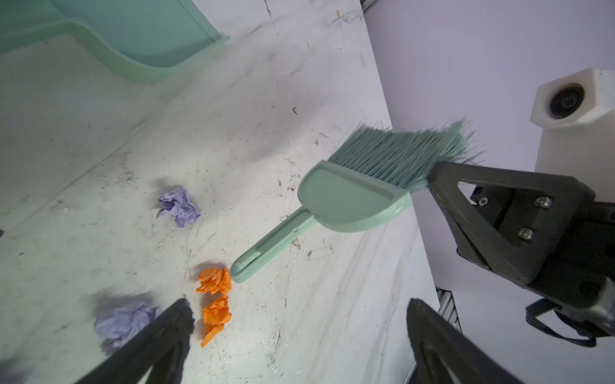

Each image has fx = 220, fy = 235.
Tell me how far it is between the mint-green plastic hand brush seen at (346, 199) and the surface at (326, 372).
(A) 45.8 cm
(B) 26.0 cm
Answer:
B
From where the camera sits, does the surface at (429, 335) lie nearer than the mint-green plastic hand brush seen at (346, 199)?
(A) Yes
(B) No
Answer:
A
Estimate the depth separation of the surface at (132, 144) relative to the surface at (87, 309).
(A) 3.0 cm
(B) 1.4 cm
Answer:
A
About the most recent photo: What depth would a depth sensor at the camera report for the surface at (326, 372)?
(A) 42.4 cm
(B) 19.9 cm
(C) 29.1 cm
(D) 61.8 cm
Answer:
C
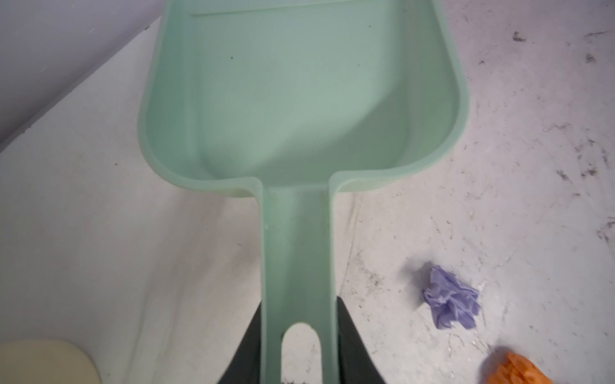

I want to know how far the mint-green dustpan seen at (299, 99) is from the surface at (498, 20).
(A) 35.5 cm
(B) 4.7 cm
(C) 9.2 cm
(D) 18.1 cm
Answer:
D
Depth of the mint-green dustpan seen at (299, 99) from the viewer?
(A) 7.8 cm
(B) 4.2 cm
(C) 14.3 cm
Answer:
C
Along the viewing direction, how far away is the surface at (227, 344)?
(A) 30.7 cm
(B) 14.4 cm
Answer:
B
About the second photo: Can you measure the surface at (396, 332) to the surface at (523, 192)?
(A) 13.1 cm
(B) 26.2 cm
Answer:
A
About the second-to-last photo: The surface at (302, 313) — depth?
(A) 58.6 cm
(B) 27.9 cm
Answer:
B
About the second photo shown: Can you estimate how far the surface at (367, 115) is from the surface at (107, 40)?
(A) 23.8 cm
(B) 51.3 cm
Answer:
A
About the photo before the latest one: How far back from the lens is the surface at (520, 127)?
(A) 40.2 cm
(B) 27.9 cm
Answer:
A
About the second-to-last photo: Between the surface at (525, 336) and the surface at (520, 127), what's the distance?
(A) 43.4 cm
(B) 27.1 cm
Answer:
A
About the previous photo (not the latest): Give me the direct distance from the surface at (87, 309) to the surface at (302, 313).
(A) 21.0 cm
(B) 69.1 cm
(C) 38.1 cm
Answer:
A
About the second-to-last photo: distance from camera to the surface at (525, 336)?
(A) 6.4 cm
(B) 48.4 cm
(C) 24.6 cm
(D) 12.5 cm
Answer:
B
